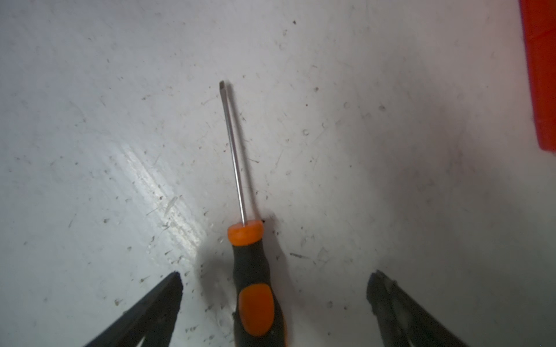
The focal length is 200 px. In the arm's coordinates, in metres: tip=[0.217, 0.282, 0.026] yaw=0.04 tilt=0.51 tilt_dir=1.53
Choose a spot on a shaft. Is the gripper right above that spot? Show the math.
Shaft: at (223, 84)
Spot straight below the gripper: (273, 265)
Error right in the picture ≈ -0.027 m
Error up in the picture ≈ 0.096 m
Picture right, in the arm's axes = (cos(yaw), sin(yaw)) = (cos(0.04), sin(0.04)) = (0.999, 0.040)
Picture up, in the arm's axes = (-sin(yaw), cos(yaw)) = (-0.040, 0.999)
Move = error right · picture right + error up · picture up = -0.027 · (0.999, 0.040) + 0.096 · (-0.040, 0.999) = (-0.031, 0.095) m
New position = tip + move = (0.217, 0.282) + (-0.031, 0.095) = (0.186, 0.377) m
Length of the move = √((-0.031)² + 0.095²) = 0.100 m
Lined up (within 0.02 m)? 0.100 ≥ 0.02, so no
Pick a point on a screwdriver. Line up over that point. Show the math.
Screwdriver: at (259, 324)
Spot straight below the gripper: (273, 265)
Error right in the picture ≈ -0.008 m
Error up in the picture ≈ -0.017 m
Picture right, in the arm's axes = (cos(yaw), sin(yaw)) = (cos(0.04), sin(0.04)) = (0.999, 0.040)
Picture up, in the arm's axes = (-sin(yaw), cos(yaw)) = (-0.040, 0.999)
Move = error right · picture right + error up · picture up = -0.008 · (0.999, 0.040) + (-0.017) · (-0.040, 0.999) = (-0.007, -0.017) m
New position = tip + move = (0.217, 0.282) + (-0.007, -0.017) = (0.210, 0.265) m
Length of the move = √((-0.007)² + (-0.017)²) = 0.018 m
Lined up to begin with (within 0.02 m)? 0.018 < 0.02, so yes
